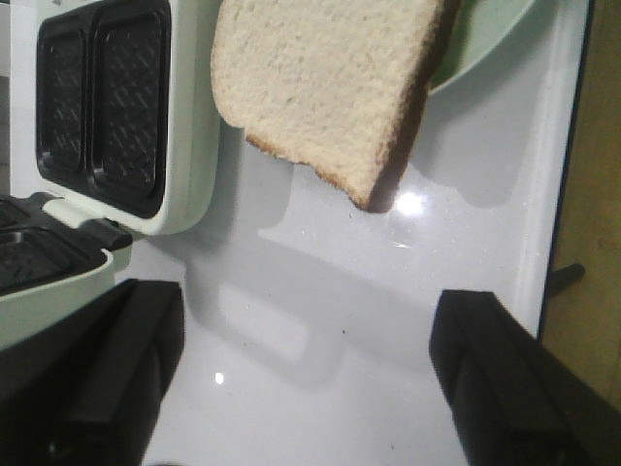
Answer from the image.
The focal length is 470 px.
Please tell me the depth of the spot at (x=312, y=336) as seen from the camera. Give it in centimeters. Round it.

28 centimeters or so.

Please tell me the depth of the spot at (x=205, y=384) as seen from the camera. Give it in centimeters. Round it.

36 centimeters or so.

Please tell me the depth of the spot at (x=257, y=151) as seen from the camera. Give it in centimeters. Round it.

31 centimeters or so.

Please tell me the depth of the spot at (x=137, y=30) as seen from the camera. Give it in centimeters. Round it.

30 centimeters or so.

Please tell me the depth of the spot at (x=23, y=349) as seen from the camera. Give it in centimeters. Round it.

8 centimeters or so.

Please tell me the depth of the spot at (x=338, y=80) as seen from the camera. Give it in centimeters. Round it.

21 centimeters or so.

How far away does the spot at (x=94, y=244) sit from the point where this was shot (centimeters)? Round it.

30 centimeters, roughly.

